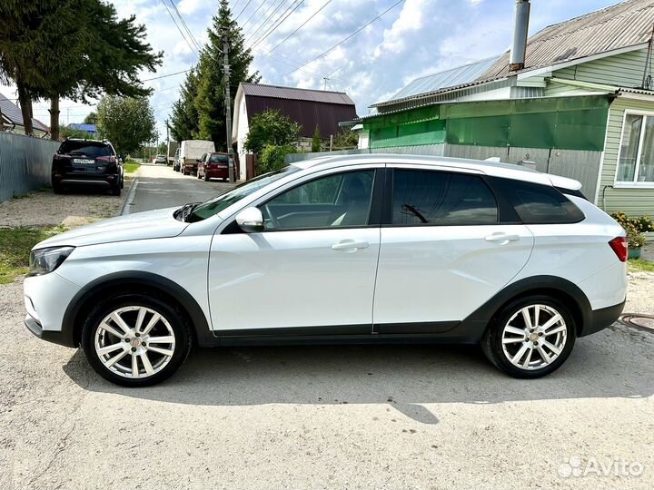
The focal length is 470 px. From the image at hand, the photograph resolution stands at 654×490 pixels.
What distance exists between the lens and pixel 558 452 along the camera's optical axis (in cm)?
284

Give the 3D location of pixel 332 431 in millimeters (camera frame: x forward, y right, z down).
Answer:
(2963, 37, 1173)

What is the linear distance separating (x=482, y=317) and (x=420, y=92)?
15.3 m

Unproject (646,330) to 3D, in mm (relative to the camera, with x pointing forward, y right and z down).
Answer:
(5000, 3386, 910)

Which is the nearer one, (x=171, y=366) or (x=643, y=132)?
(x=171, y=366)

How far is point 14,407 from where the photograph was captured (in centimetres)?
306

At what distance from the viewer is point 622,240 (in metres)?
3.76

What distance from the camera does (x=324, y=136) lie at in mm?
32594

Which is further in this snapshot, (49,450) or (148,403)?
(148,403)

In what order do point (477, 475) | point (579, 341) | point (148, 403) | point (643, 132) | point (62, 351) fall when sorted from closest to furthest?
point (477, 475), point (148, 403), point (62, 351), point (579, 341), point (643, 132)

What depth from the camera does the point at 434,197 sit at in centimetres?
364

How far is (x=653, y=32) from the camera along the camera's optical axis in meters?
11.9

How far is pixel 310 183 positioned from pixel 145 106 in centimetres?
6520

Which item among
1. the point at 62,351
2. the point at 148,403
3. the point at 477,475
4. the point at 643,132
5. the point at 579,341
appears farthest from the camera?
the point at 643,132

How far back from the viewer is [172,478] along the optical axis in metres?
2.48

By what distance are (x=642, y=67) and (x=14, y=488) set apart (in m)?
15.3

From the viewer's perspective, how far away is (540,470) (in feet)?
8.75

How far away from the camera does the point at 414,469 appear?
263 cm

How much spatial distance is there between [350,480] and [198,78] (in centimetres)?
4982

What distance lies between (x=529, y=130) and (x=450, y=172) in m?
6.95

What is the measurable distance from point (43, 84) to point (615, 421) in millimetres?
17311

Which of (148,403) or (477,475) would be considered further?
(148,403)

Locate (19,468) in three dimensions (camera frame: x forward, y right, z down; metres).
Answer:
(2.50, -1.63, 1.19)
